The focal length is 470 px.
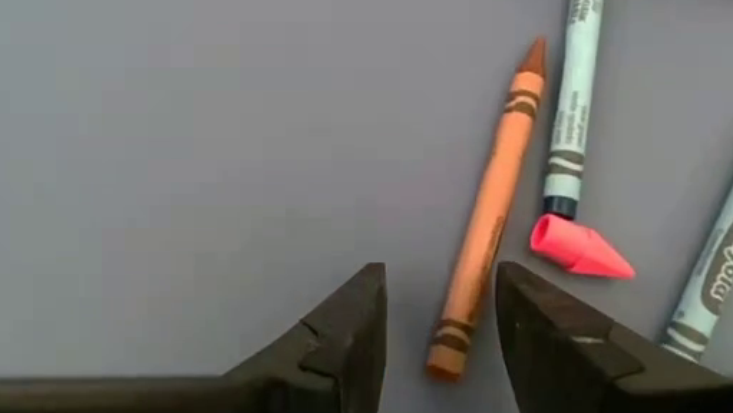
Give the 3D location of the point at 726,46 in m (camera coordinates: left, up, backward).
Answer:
(-0.102, 0.046, -0.125)

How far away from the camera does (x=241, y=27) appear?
127 mm

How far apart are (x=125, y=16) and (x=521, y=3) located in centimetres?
10.8

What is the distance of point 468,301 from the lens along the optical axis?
105mm

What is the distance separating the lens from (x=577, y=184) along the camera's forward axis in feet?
0.365

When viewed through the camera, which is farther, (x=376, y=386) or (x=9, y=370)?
(x=9, y=370)

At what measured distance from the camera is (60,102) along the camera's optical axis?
0.408 feet

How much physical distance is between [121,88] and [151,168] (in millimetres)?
24

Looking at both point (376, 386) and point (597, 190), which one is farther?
point (597, 190)

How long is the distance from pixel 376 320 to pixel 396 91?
0.066m

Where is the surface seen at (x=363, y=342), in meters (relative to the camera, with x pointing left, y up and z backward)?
(0.000, -0.021, -0.072)

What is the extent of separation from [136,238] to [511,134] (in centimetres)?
9.5

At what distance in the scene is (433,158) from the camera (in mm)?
120

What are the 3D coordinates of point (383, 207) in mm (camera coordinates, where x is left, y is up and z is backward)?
(-5, 0, -117)

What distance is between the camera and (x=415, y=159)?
0.120 m

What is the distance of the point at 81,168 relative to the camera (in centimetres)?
12.1

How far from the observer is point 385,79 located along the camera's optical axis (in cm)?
12.4

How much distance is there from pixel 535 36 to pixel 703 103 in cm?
5.0

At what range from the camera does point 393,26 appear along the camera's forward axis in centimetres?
12.7
